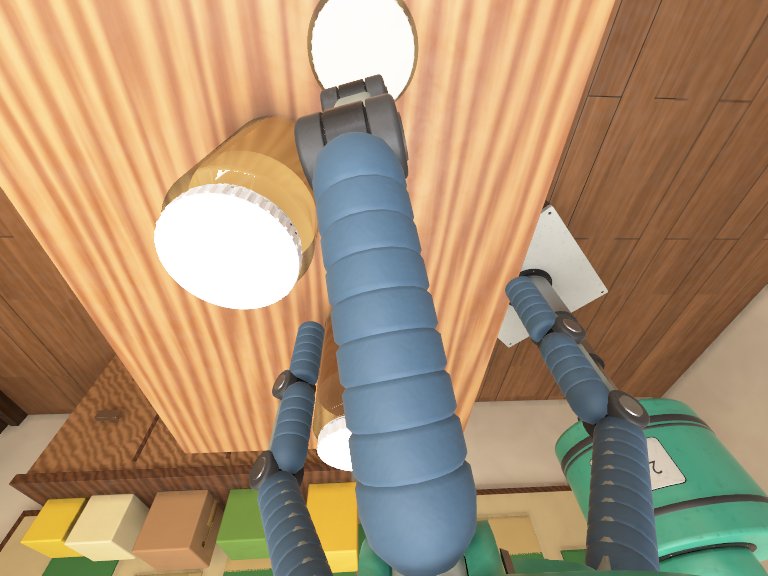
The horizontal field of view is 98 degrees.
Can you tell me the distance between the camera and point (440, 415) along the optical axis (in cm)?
4.2

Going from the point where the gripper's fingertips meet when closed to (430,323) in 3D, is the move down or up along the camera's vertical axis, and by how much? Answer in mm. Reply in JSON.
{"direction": "down", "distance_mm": 21}

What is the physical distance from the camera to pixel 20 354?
1876 mm

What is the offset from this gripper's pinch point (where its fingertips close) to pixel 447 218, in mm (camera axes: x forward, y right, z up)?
(455, 112, 116)

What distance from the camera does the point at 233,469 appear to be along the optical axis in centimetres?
142.9

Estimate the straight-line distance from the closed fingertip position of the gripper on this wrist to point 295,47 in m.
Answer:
0.44

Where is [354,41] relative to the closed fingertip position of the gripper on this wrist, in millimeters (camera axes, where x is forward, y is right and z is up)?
(121, -35, 205)

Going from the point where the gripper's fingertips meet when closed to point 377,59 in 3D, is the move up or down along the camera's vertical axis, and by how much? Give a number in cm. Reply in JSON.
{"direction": "up", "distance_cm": 19.5}

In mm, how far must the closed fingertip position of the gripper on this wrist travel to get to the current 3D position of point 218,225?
218

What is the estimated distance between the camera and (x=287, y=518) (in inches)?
4.45

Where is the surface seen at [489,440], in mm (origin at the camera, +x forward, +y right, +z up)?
(2192, 696, -1007)

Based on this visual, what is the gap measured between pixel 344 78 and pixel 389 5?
0.07 m

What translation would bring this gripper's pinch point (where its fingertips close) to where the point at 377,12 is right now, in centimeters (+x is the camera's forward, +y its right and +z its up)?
(11.0, -1.4, 22.1)

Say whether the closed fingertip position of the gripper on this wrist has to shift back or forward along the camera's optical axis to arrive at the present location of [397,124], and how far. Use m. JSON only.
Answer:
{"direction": "back", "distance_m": 0.121}

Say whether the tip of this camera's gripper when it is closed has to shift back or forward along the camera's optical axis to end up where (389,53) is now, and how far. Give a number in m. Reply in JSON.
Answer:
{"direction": "forward", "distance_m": 0.128}

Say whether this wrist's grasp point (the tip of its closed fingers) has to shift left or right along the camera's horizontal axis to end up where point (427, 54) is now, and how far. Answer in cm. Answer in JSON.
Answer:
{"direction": "right", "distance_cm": 5.3}

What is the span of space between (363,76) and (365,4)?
52 mm

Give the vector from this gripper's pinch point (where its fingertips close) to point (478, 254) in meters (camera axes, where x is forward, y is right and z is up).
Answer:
(0.509, 0.187, 0.054)

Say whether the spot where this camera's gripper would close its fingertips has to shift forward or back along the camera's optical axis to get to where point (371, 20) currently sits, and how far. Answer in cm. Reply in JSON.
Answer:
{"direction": "forward", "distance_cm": 11.3}

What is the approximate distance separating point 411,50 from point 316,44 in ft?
0.28
